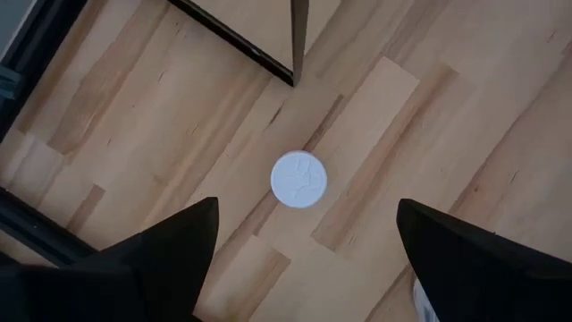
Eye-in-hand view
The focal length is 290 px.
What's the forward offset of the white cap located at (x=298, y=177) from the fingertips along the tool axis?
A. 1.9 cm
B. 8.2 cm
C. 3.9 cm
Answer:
B.
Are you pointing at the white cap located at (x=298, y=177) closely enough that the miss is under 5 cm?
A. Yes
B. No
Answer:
A.
